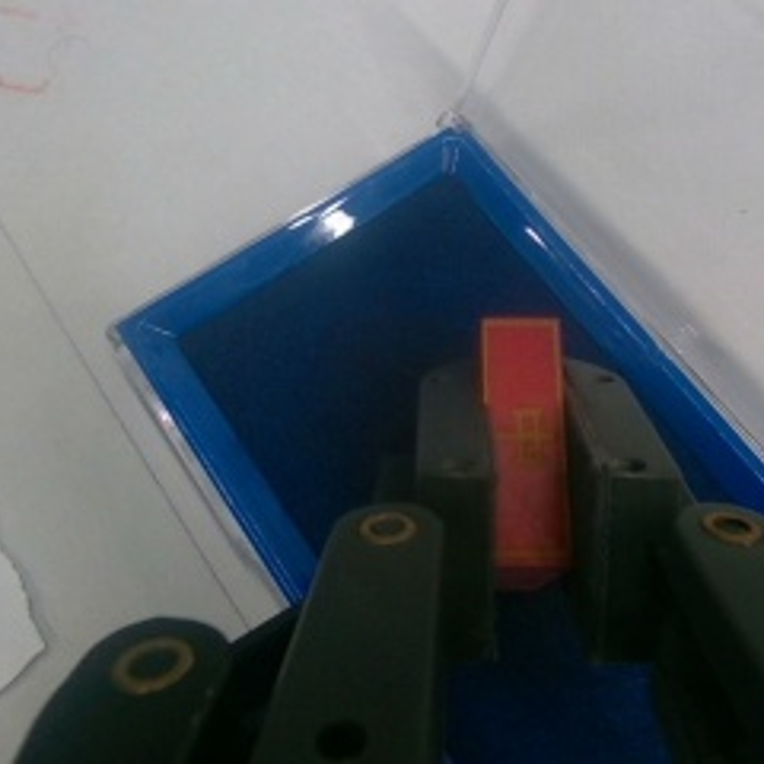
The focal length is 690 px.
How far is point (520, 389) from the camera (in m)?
0.10
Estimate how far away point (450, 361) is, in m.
0.13
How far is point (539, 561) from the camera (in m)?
0.09
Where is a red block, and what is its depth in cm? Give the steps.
Pixel: (523, 351)
Opposite edges: (520, 321), (535, 588)
Span in pixels = √((535 - 520)² + (588 - 321)²) = 267 px
True span ≈ 3.7 cm
Depth = focal length · true span / span in pixels = 690 · 3.7 / 267 = 9.6 cm
